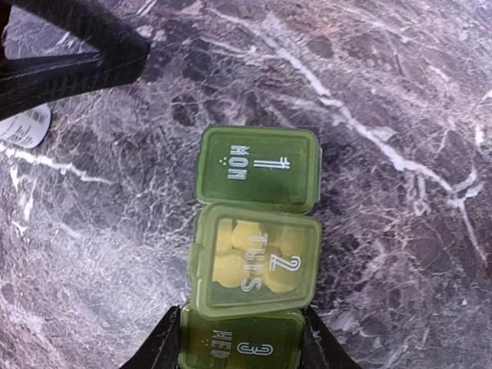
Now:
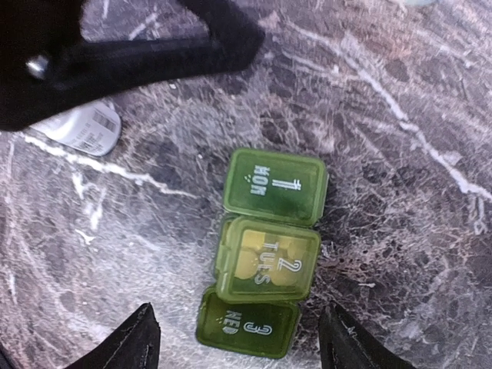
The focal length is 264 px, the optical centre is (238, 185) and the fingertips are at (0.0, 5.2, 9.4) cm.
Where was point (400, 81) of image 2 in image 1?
[324, 57]
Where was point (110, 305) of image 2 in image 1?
[42, 295]
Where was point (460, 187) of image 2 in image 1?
[394, 164]
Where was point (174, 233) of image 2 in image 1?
[92, 219]
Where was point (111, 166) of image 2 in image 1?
[41, 158]
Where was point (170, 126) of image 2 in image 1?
[91, 116]
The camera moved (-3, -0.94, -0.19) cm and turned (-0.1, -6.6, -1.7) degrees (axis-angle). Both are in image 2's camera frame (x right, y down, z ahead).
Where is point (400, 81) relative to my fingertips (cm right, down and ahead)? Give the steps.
Match in image 1: (324, 57)
Lens distortion: too large to triangulate
Estimated depth ≈ 12.4 cm
Right of the camera ≈ 9.3 cm
Down from the camera ≈ -6.0 cm
From the fingertips = (right, down, depth) − fingertips = (9.3, -6.0, 12.4) − (0.0, 5.2, 9.4) = (9.3, -11.2, 3.0) cm
Would closing now pinch that exact spot? no
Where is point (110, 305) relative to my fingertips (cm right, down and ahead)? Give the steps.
Match in image 1: (42, 295)
Lens distortion: too large to triangulate
Estimated depth ≈ 13.7 cm
Right of the camera ≈ -7.9 cm
Down from the camera ≈ 7.4 cm
From the fingertips = (right, down, depth) − fingertips = (-7.9, 7.4, 13.7) − (0.0, 5.2, 9.4) = (-7.9, 2.2, 4.3) cm
Would closing now pinch that exact spot? no
